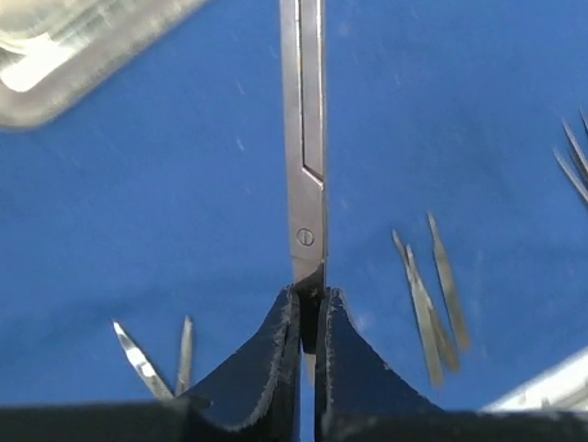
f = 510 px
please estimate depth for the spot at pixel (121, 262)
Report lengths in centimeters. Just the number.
34.4
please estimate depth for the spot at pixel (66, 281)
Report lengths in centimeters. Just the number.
34.3
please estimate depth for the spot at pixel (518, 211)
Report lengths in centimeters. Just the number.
37.7
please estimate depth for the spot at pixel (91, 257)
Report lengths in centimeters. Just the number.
34.1
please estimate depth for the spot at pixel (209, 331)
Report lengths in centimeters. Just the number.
36.4
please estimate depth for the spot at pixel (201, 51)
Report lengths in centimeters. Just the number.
32.1
